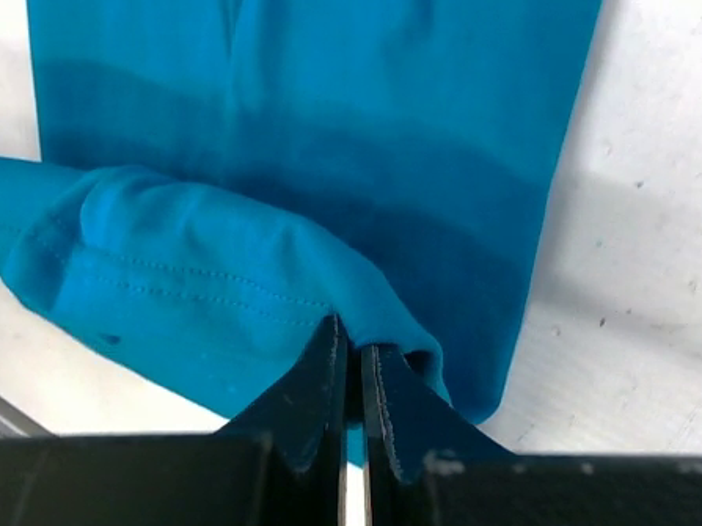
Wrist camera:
Prompt: Estimate depth: pixel <355, 162>. Give it in inches.
Response: 7.6 inches

Prompt: what is distance of pixel <193, 109> to the camera
Give it in inches.
Response: 8.6 inches

Prompt: Please determine whether pixel <644, 332> is closer to the camera than pixel <638, 19>. Yes or no?
Response: no

Prompt: Pixel <672, 308> closer than 10 inches to the lens? Yes or no?
Response: yes

Prompt: How far away does pixel <575, 237> sit from the point where this was shot? Give it in inches.
Response: 6.9 inches

